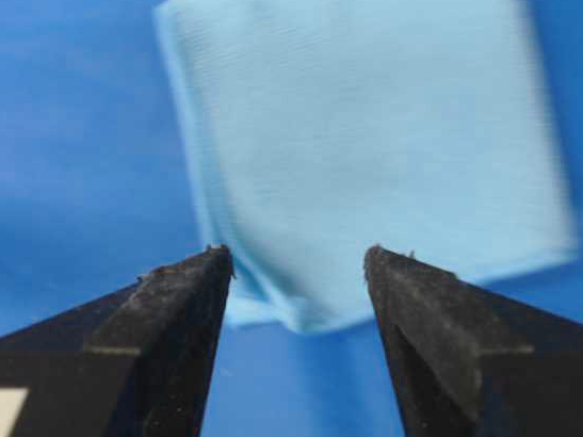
Q1. From the camera's point of view, how much farther is the spot at pixel (553, 159) than the spot at pixel (122, 432)? Round it. Tell me briefly.
A1. Roughly 0.20 m farther from the camera.

Q2. Checking: how far is the spot at pixel (326, 227) from my camera right now? Round it. Tell me briefly.
A2. Roughly 0.27 m.

Q3. distance camera the spot at pixel (181, 393)
Round it. Tell me briefly.
A3. About 0.12 m.

Q4. Where along the depth axis is the spot at pixel (313, 197), counting from the camera? Round it. Answer in a sentence.
A4. That's 0.27 m.

Q5. depth check: the spot at pixel (50, 342) vs the spot at pixel (538, 136), which is farther
Tell me briefly.
A5. the spot at pixel (538, 136)

Q6. how far is the spot at pixel (553, 159) from the spot at pixel (313, 197) in real life
Round it. Tell me briefly.
A6. 0.10 m

